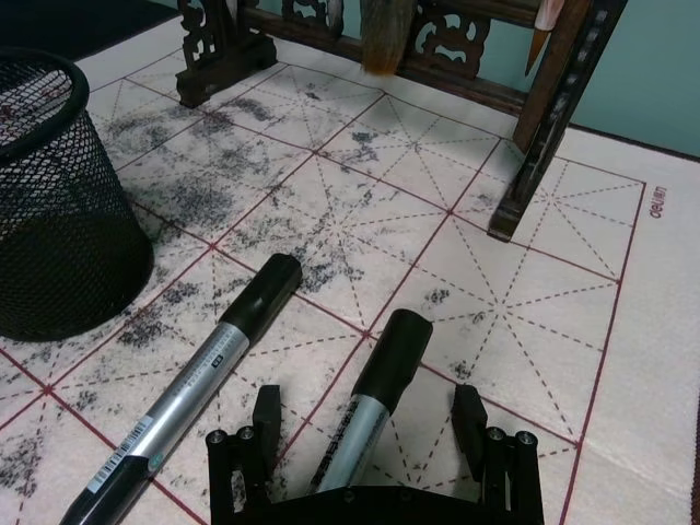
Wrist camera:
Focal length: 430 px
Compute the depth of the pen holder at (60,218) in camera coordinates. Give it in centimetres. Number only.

17

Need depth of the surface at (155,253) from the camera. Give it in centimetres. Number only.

24

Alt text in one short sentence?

Two markers lie on a gridded mat near a black mesh cup and a dark carved stand with hanging brushes.

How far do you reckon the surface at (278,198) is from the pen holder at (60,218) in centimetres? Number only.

12

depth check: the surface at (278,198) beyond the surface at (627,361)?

Yes

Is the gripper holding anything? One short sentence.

The gripper's jaws are open around a marker but don't appear to be closed on it.

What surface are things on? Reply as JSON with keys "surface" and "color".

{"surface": "ink-stained mat with a grid of lines", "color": "white with red lines"}

